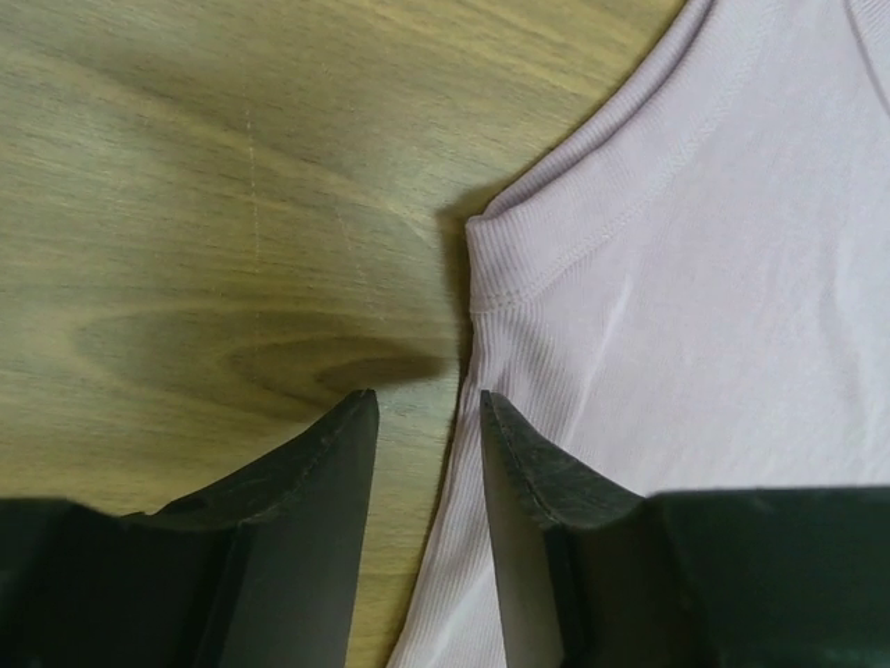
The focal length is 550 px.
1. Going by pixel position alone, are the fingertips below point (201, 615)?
No.
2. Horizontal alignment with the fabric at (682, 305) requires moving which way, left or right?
Right for the fabric at (682, 305).
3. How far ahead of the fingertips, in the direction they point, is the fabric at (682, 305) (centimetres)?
4.5cm or so.
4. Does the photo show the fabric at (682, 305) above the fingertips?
Yes.
